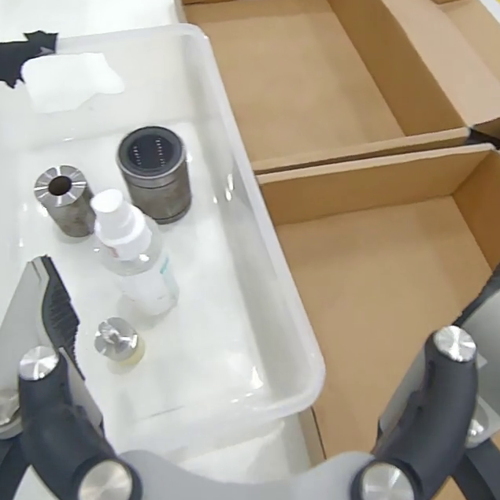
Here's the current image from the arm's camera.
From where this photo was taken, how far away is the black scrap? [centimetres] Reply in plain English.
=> It's roughly 27.9 centimeters from the lens.
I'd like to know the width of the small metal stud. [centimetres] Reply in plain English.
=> I'd estimate 2.8 centimeters.
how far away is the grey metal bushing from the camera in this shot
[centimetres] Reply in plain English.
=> Its depth is about 27.8 centimeters.
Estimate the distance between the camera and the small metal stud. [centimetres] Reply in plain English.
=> That's 23.9 centimeters.
